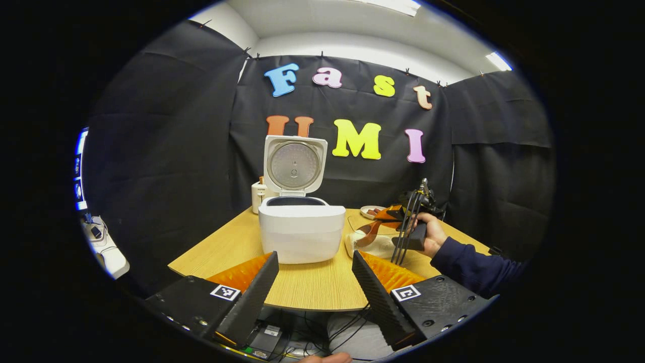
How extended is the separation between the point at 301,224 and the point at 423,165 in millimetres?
1134

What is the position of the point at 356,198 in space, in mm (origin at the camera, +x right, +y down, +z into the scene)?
(235, 120, 1080)

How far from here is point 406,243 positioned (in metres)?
0.270

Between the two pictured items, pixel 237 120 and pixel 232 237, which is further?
pixel 237 120

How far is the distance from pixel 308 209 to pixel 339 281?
21.6 centimetres

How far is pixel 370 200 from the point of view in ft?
3.564

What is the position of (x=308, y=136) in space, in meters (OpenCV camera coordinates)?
(-0.094, -0.352, 1.022)

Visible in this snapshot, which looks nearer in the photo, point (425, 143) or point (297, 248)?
point (297, 248)

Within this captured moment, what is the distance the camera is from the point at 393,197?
1.094m

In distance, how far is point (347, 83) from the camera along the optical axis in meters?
0.974

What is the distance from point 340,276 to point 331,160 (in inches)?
32.86

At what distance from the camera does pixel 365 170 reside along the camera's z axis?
1063 millimetres

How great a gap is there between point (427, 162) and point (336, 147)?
73.3cm

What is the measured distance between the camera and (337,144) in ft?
3.417

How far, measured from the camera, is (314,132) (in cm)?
102.2

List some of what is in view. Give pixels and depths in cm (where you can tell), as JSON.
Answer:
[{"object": "white container", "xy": [258, 194], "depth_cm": 68.4}, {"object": "white rice cooker", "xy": [301, 234], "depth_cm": 34.5}, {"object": "spoon", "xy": [370, 233]}]

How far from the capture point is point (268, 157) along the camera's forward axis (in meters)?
0.528

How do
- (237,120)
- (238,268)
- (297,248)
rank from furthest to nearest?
1. (237,120)
2. (297,248)
3. (238,268)
